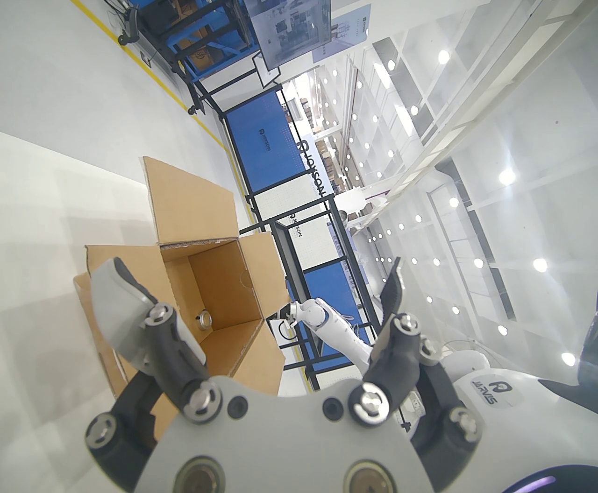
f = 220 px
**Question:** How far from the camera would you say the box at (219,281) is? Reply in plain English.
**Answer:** 61 cm, roughly.

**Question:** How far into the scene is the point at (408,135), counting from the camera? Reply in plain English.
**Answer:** About 446 cm from the camera.

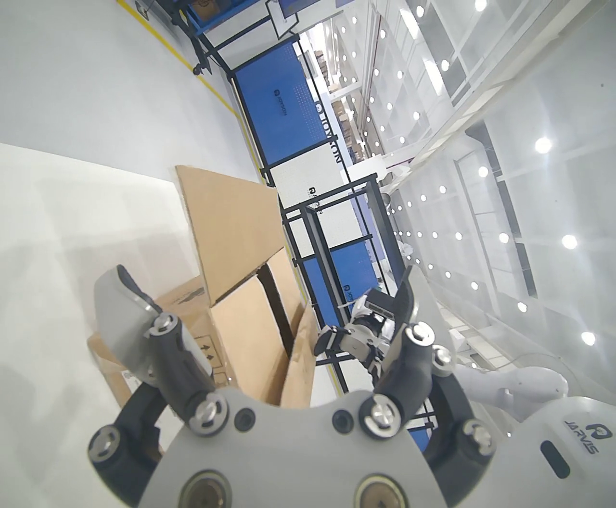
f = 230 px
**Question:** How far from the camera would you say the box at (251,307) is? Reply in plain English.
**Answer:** 26 cm, roughly.

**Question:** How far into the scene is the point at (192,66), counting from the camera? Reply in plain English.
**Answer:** About 213 cm from the camera.

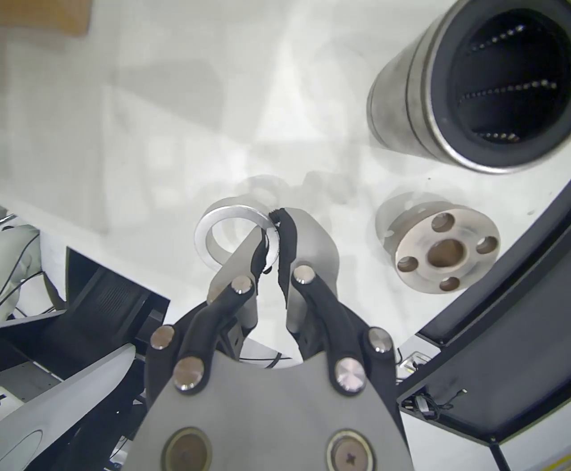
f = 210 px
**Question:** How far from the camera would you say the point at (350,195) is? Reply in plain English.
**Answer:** 14 cm, roughly.

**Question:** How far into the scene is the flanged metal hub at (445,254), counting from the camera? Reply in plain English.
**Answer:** About 12 cm from the camera.

